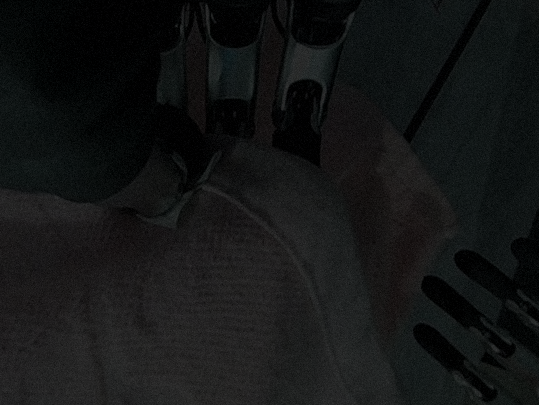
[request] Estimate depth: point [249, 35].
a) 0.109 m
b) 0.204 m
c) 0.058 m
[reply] a
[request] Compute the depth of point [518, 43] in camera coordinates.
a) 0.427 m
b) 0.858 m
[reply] a
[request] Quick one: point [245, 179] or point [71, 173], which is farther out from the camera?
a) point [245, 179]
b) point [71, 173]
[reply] a
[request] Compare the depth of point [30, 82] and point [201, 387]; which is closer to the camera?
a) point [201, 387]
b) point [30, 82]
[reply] b
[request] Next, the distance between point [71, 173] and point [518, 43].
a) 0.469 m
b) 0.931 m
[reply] a
